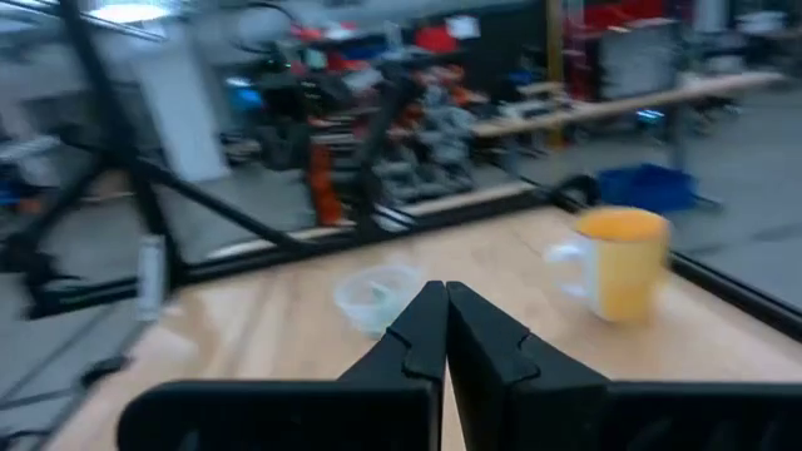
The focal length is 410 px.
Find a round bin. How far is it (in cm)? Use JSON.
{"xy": [375, 298], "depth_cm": 51.0}
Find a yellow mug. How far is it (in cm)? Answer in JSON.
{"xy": [622, 261], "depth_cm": 38.5}
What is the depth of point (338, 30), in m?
3.75
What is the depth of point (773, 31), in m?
3.29
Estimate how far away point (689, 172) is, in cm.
289.0
